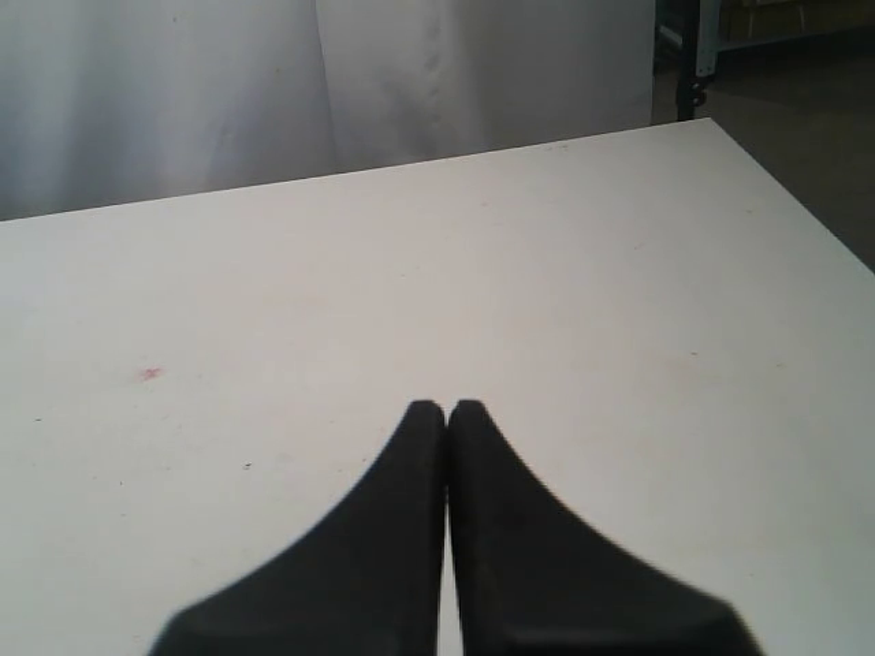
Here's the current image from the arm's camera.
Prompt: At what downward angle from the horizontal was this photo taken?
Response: 36°

